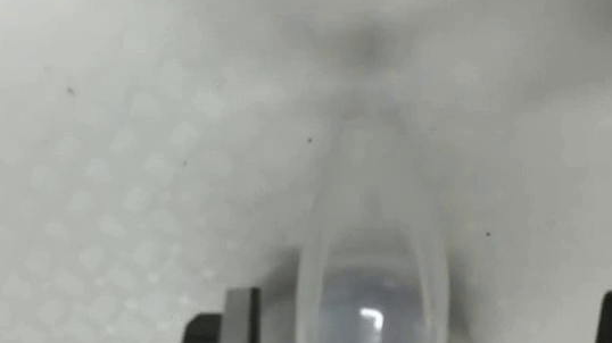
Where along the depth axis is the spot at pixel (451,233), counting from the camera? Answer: 23.8 cm.
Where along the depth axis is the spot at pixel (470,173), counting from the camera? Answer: 23.2 cm.
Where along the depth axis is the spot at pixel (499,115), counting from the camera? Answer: 22.7 cm.
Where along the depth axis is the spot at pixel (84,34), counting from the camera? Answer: 22.3 cm.
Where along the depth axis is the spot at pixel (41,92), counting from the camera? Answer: 22.8 cm.
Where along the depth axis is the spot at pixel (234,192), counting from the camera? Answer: 23.5 cm.
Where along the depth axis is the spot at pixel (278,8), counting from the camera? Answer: 21.9 cm.
